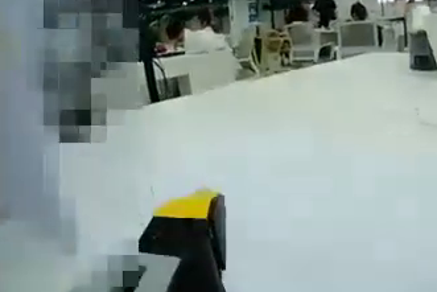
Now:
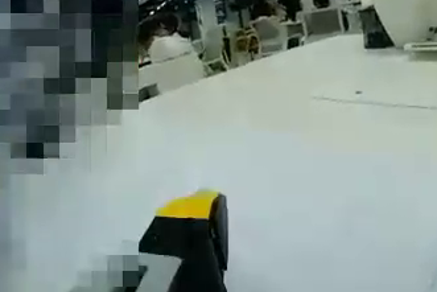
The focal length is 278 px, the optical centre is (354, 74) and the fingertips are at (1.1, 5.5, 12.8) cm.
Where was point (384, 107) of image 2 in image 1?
[425, 128]
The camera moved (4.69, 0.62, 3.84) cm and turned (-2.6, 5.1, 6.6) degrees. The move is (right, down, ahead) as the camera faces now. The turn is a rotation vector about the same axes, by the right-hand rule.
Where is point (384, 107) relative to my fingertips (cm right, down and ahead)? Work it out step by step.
In image 1: (425, 128)
Lens distortion: too large to triangulate
Depth ≈ 30.3 cm
Right of the camera = (x - centre x) · depth / focal length = (384 - 354) · 30.3 / 278 = 3.3 cm
Down from the camera = (y - centre y) · depth / focal length = (107 - 74) · 30.3 / 278 = 3.6 cm
Offset = (right, down, depth) - fingertips = (3.3, 3.6, 30.3) - (1.1, 5.5, 12.8) = (2.2, -1.9, 17.5) cm
Is that point where the fingertips would close? no
